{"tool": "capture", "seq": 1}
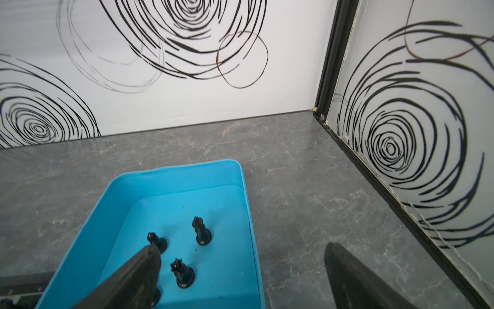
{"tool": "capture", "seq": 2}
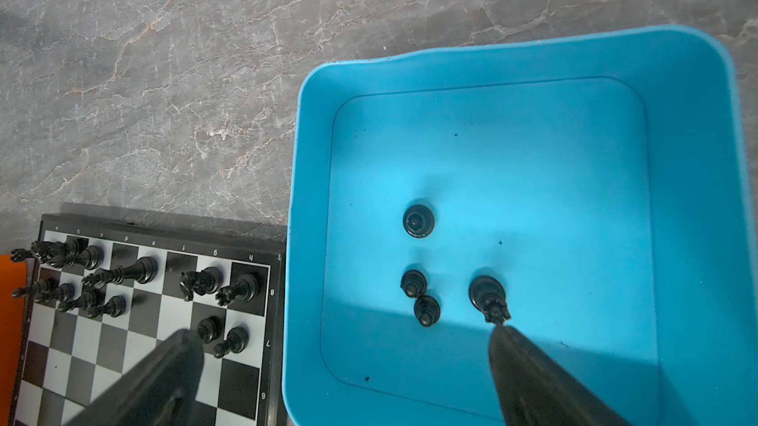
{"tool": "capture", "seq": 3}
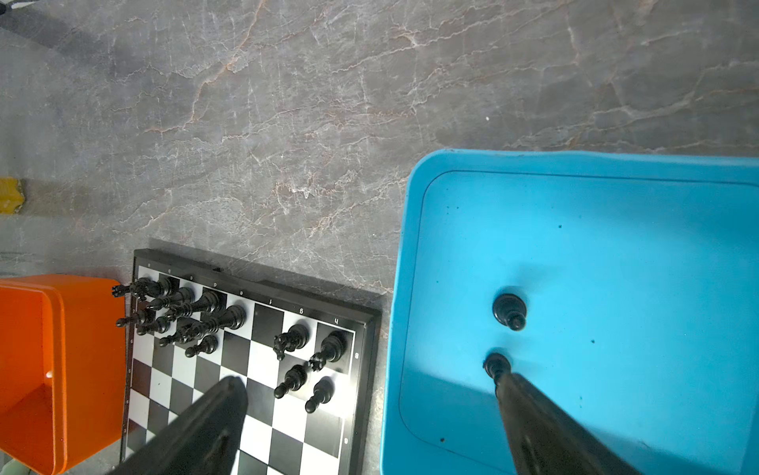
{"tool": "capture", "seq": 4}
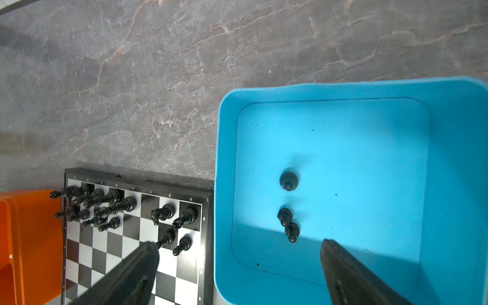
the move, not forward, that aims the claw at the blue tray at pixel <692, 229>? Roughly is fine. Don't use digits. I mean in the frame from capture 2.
Right by one hundred fifty-three millimetres; up by seven millimetres

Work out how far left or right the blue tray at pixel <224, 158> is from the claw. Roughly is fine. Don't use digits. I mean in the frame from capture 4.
Left by twelve millimetres

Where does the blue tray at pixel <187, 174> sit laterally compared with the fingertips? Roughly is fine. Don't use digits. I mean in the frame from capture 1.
Left by seventy-nine millimetres

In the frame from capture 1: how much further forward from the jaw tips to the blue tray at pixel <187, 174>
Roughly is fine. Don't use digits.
One hundred sixty-one millimetres

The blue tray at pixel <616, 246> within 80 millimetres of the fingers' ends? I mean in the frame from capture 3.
Nope

